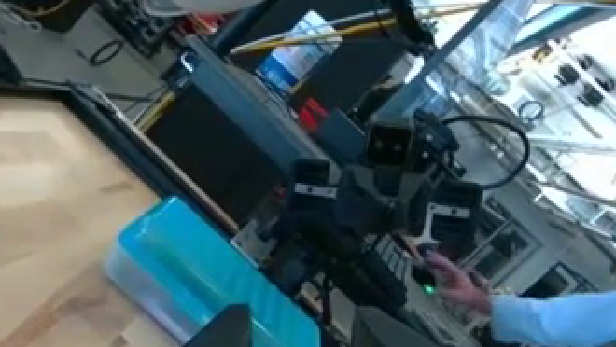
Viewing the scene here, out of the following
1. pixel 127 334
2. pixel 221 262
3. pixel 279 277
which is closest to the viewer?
pixel 127 334

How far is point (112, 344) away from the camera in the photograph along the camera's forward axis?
0.39 m

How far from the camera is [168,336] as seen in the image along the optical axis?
456mm

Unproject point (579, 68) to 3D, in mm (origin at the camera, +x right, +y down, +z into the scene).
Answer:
(1824, -702, 4359)

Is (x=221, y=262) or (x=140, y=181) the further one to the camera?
(x=140, y=181)

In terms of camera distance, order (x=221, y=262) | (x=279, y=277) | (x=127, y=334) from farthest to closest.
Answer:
(x=279, y=277) > (x=221, y=262) > (x=127, y=334)

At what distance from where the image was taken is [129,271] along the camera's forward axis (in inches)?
18.03

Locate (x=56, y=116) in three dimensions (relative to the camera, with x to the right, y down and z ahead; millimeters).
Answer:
(-279, -63, 654)

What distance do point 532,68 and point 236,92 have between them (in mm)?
3802

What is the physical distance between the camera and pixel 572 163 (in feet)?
14.47

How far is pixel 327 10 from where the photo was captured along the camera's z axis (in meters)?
1.43

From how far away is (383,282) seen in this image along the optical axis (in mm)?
777

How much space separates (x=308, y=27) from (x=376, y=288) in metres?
0.82

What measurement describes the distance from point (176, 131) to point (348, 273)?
0.57 metres

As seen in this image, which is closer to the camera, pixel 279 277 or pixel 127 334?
pixel 127 334

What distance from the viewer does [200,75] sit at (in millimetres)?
1138

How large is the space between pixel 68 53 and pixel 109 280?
332.6 centimetres

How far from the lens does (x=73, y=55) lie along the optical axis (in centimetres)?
349.4

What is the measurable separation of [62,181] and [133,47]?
12.254 feet

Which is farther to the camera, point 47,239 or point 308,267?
point 308,267

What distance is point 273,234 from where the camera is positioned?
70.6 centimetres

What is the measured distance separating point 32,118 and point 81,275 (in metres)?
0.24

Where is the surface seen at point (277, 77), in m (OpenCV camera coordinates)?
(-0.075, -0.220, 1.424)
